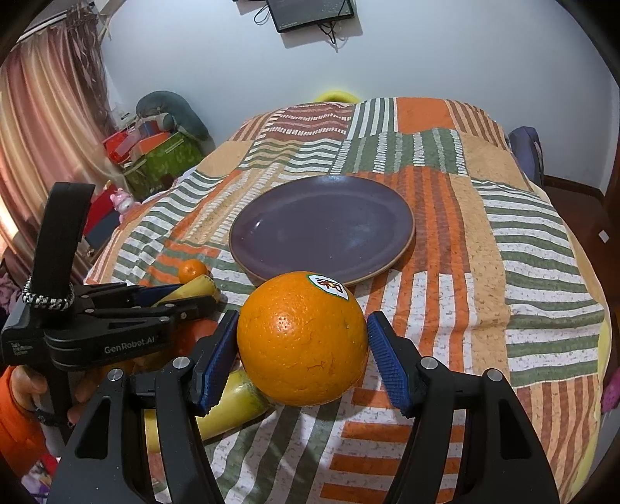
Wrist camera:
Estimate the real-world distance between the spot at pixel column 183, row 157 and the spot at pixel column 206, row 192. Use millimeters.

1290 mm

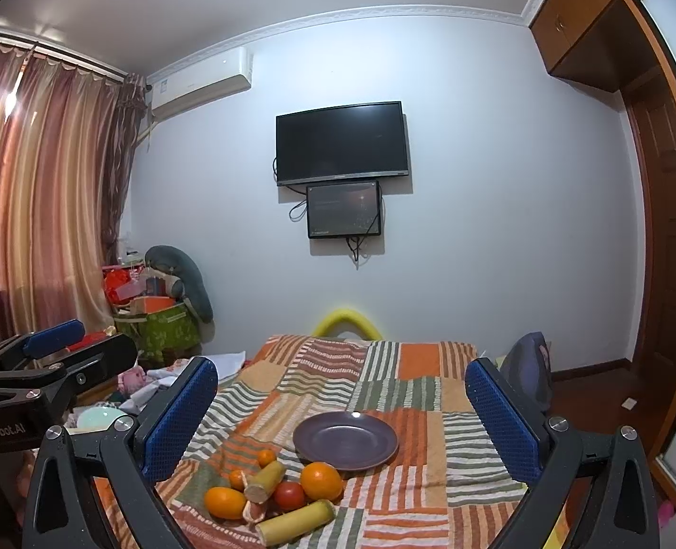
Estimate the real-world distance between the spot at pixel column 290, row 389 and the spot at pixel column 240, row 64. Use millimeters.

1901 mm

